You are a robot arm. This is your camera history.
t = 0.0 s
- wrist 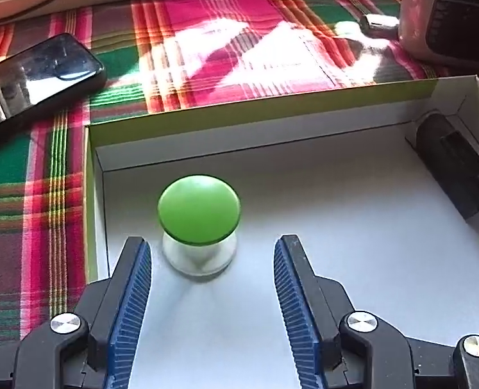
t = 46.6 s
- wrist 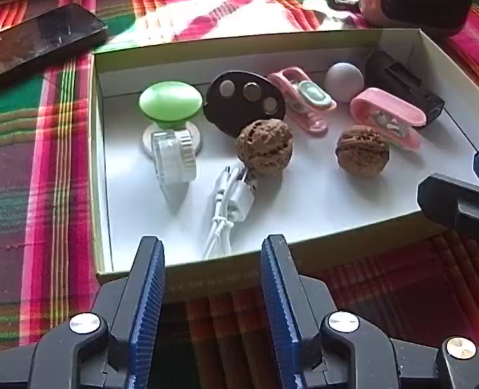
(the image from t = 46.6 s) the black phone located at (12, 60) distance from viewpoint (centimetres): 24.5
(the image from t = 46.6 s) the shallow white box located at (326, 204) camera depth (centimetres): 20.2
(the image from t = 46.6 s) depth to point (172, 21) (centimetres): 30.2
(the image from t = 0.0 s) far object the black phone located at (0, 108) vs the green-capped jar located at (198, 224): black phone
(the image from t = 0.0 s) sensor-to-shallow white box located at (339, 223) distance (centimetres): 19.1
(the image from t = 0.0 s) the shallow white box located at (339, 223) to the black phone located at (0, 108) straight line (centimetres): 21.2
